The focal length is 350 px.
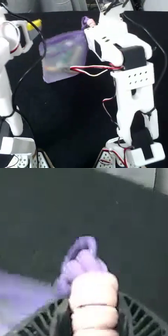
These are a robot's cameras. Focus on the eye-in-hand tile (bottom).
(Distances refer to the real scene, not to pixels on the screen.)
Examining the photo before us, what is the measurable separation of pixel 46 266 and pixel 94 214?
0.282 feet

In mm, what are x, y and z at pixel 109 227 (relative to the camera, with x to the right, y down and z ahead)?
(30, -29, 413)

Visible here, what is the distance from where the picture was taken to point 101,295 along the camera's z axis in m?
0.127

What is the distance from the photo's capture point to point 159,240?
0.404 meters

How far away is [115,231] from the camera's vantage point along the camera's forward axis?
410 mm

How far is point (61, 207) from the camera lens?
42.6 cm

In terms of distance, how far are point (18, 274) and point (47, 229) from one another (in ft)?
0.206

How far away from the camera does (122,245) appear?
1.317 feet

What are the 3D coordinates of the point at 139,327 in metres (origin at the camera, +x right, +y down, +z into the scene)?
(0.018, 0.025, 0.114)

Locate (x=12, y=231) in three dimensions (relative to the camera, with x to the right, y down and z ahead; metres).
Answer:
(-0.081, -0.023, 0.411)

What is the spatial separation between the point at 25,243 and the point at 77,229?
0.060m

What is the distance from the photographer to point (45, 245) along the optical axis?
402mm

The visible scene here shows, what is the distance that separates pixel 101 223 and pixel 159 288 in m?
0.105

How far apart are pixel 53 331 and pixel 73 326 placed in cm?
1.2

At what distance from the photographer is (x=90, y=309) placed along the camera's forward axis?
124 millimetres

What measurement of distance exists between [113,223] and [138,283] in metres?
0.082

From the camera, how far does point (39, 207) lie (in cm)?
42.6

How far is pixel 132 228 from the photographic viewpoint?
1.352 feet
